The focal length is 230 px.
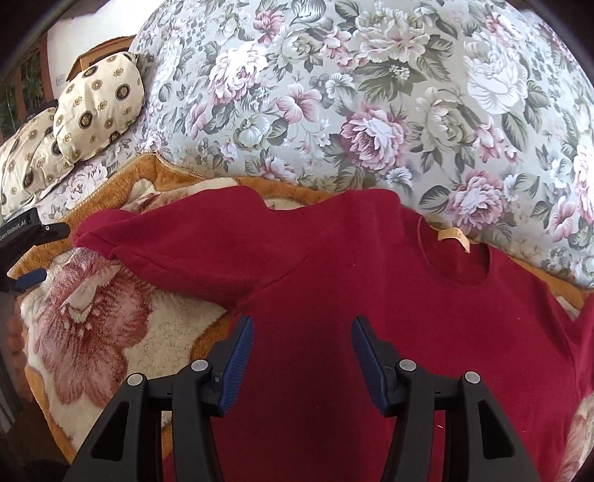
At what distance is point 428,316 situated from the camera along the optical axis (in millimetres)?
158

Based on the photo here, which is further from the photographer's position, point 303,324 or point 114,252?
point 114,252

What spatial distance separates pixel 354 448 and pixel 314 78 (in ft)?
1.236

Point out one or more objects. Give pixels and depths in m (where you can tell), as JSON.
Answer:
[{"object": "pillows", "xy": [74, 122]}, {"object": "flowered bed", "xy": [371, 92], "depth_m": 0.212}, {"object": "plush blanket", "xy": [92, 334]}]

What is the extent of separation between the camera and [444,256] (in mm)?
206

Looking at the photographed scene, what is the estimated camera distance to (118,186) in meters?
0.328

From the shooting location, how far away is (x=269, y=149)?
0.302 m

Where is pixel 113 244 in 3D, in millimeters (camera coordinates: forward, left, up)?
(220, 235, 25)

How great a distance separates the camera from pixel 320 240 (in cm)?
20.3

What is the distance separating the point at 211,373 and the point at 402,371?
0.227 feet

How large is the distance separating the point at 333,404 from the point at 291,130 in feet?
1.016

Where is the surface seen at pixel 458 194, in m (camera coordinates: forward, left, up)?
(0.221, -0.195, 0.085)

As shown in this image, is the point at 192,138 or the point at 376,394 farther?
the point at 192,138

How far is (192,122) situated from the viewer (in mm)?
326

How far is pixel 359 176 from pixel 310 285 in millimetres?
179

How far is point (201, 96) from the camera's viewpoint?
0.300 m

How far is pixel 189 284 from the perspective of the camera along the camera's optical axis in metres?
0.175

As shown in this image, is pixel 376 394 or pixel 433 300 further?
pixel 433 300
